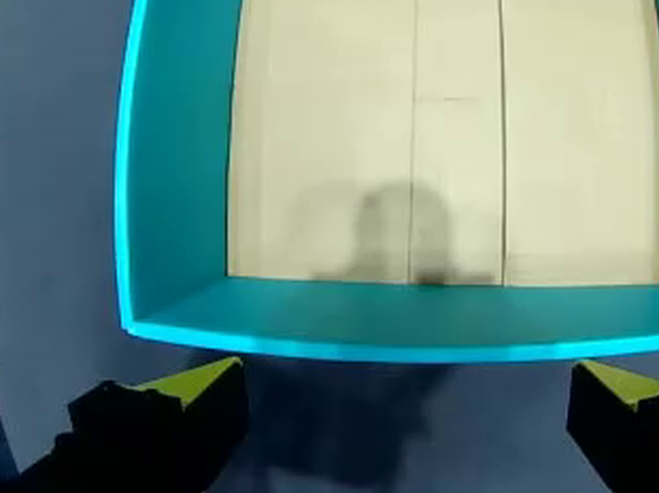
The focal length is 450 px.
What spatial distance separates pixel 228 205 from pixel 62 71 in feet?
0.810

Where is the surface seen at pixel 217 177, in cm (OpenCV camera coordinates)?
(-8.5, -5.0, 33.0)

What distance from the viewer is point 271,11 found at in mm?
325

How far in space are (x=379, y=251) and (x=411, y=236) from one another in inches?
1.01

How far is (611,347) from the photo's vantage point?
7.10 inches

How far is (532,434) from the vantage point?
0.330m

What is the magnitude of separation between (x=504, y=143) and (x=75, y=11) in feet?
1.450

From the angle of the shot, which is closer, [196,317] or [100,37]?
[196,317]

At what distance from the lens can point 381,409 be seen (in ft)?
1.147

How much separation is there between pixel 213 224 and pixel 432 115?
0.588 ft

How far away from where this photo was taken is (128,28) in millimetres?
360

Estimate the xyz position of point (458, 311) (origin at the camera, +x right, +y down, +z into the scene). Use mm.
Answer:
(73, 38, 252)

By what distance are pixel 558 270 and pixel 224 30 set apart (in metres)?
0.313

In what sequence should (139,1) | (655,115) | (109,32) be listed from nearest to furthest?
(139,1) < (655,115) < (109,32)

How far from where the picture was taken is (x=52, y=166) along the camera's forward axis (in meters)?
0.389

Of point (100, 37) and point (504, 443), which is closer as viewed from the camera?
point (504, 443)

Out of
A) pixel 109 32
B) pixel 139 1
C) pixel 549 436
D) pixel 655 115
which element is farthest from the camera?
pixel 109 32

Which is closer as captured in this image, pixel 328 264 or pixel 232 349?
pixel 232 349

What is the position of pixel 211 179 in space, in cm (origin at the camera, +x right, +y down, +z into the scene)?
(-8.7, -4.6, 31.8)

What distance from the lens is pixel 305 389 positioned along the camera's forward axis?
0.359 metres

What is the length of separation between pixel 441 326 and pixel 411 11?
234 millimetres

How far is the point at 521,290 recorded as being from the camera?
0.981ft

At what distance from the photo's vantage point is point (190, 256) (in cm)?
29.0
